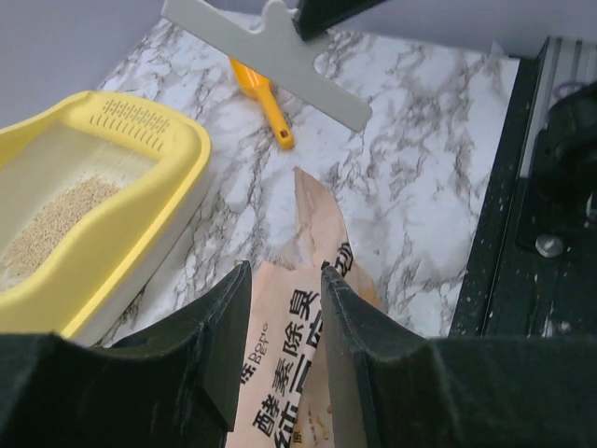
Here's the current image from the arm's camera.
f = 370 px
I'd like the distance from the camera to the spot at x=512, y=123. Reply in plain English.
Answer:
Maybe 54.1 centimeters.
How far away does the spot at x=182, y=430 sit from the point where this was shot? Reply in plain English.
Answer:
6.9 centimeters, roughly.
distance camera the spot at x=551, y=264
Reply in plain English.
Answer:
Depth: 43.4 centimeters.
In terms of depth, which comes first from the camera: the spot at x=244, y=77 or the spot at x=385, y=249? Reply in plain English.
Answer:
The spot at x=385, y=249 is nearer the lens.
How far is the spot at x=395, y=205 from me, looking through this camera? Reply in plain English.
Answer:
49.8 centimeters, roughly.
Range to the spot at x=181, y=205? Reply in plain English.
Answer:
It's 44.8 centimeters away.
